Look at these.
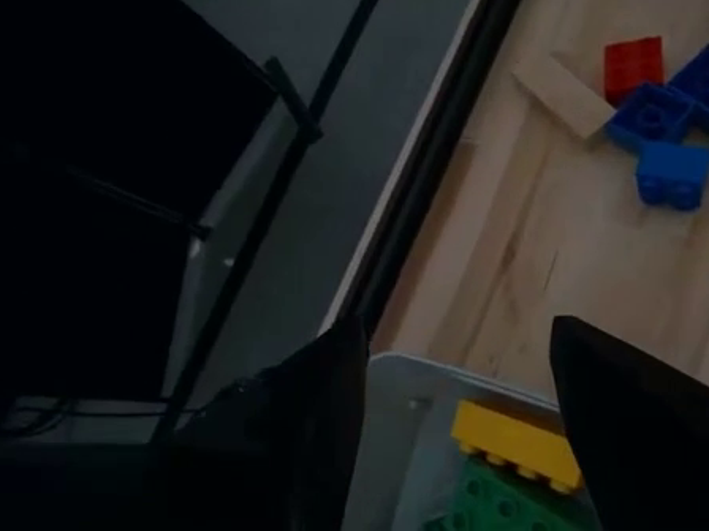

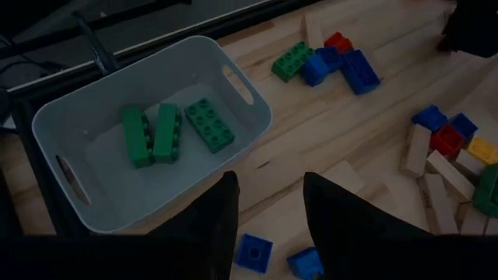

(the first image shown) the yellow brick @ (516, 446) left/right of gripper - right
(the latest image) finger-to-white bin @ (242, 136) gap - 0.22 metres
